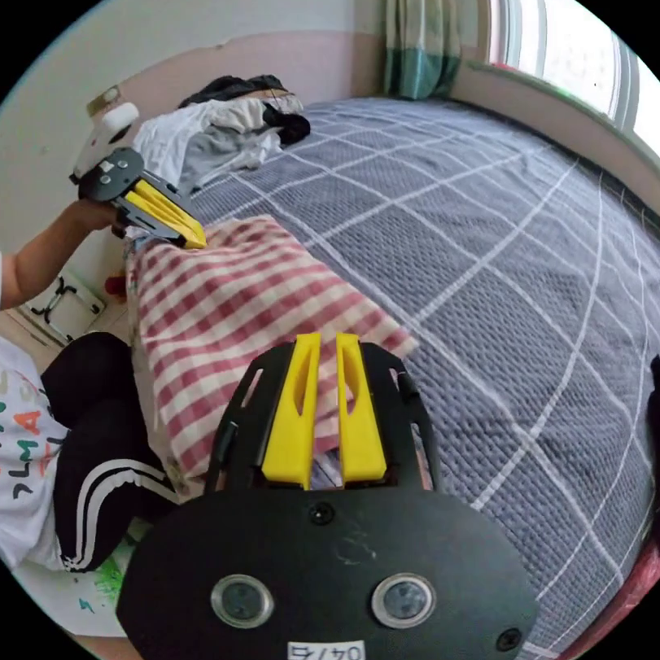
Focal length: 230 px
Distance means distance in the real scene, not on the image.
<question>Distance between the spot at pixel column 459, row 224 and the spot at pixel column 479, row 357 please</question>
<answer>22.8 cm</answer>
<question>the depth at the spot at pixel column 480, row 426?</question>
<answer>16.8 cm</answer>
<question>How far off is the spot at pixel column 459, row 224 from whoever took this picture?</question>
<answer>30.4 cm</answer>
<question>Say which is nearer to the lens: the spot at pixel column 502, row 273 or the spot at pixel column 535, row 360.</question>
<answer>the spot at pixel column 535, row 360</answer>
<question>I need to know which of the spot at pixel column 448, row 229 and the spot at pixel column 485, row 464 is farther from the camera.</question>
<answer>the spot at pixel column 448, row 229</answer>
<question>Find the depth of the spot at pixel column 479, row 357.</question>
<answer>20.0 cm</answer>
